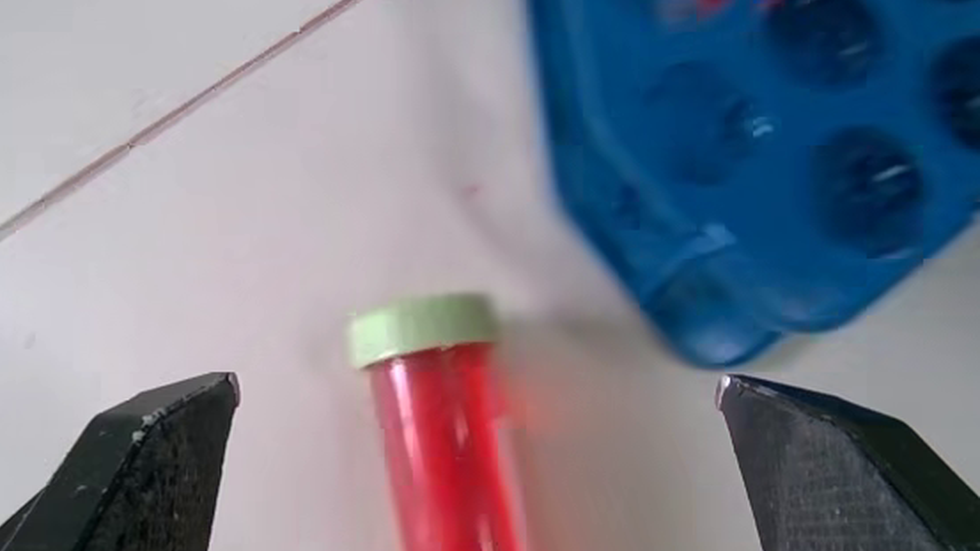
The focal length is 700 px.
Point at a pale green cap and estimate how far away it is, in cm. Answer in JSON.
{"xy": [419, 325], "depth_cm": 16.0}
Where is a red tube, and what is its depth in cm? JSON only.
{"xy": [435, 395], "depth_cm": 16.1}
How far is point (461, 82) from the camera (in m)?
0.20
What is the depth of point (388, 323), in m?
0.16
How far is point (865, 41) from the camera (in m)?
0.15
